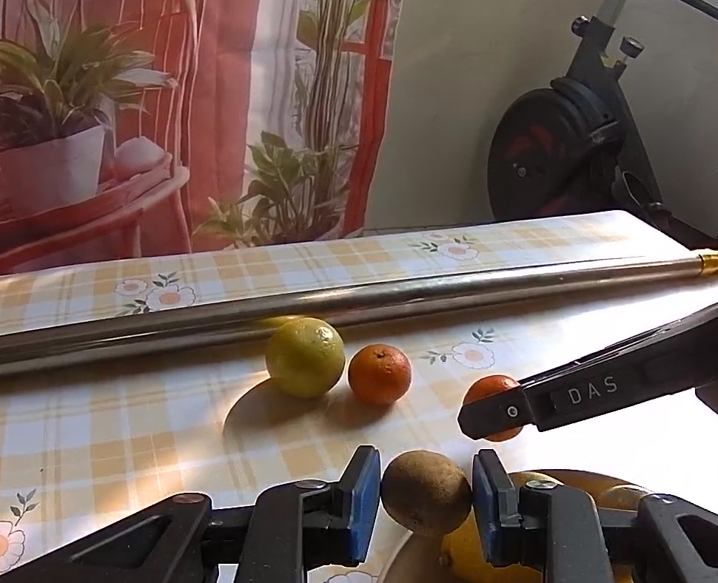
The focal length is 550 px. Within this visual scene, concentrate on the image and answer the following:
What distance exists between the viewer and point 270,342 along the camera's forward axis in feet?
1.047

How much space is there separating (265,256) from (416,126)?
1.140 meters

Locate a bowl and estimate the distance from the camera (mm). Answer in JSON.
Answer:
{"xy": [392, 576], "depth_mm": 202}

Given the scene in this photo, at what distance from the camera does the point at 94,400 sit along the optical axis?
1.000ft

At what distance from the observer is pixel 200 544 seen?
0.086 meters

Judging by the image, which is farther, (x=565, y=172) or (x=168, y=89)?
(x=565, y=172)

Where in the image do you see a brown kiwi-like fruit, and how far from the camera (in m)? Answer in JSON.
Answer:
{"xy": [425, 492], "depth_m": 0.129}

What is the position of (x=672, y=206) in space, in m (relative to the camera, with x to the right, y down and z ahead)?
(0.780, -0.227, 1.226)

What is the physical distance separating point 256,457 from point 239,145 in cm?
63.2

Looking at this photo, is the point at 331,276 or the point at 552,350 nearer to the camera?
the point at 552,350

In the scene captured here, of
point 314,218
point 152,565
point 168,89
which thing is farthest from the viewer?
point 314,218

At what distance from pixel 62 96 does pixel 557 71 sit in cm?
145.6

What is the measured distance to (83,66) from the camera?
53.0 cm

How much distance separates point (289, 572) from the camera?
0.072m

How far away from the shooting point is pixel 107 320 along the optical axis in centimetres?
32.7

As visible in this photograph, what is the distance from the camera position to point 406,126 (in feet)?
4.904

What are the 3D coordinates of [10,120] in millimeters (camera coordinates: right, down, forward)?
(-372, -184, 482)

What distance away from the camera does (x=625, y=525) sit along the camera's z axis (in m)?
0.087

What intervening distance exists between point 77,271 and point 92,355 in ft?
0.493
